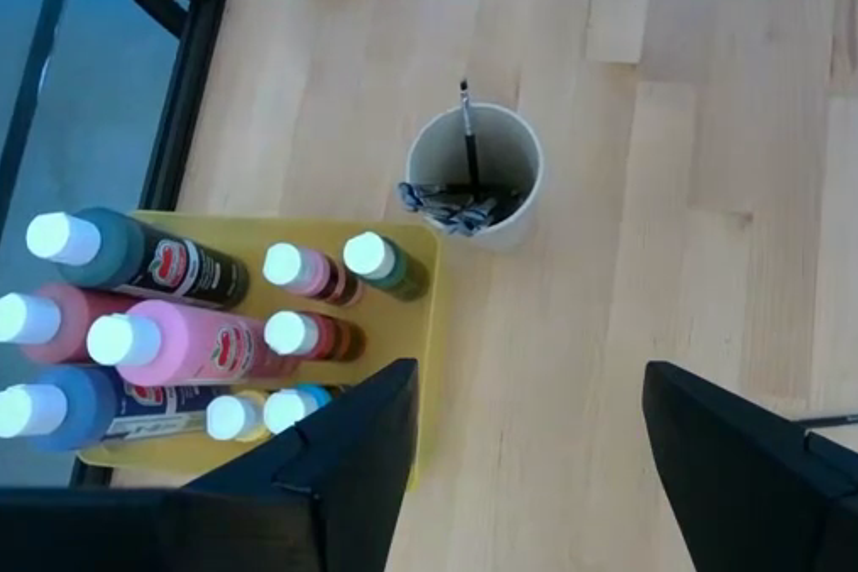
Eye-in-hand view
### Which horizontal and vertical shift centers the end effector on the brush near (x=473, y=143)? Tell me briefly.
About 1.5 cm left and 2.3 cm up.

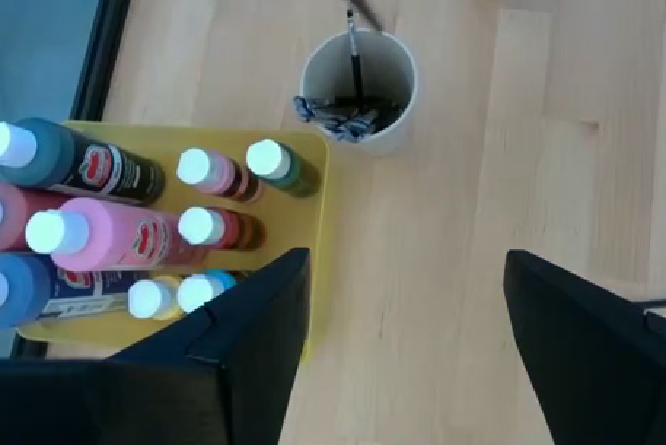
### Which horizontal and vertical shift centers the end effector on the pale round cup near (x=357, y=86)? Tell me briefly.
About 1.5 cm left and 0.3 cm up.

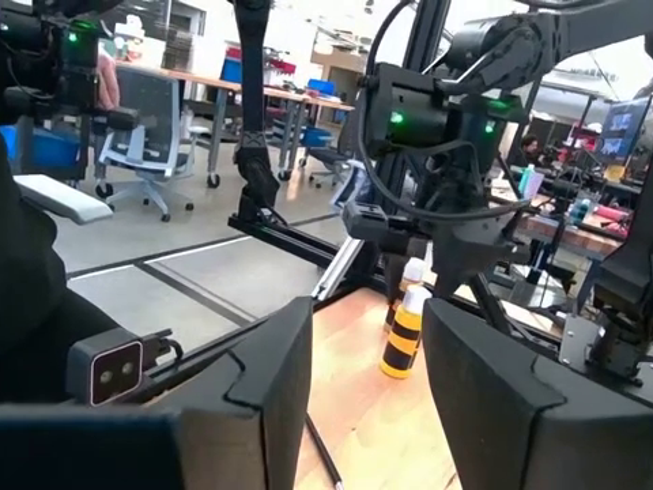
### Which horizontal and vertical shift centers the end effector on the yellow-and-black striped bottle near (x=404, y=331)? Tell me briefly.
About 6.5 cm right and 19.4 cm down.

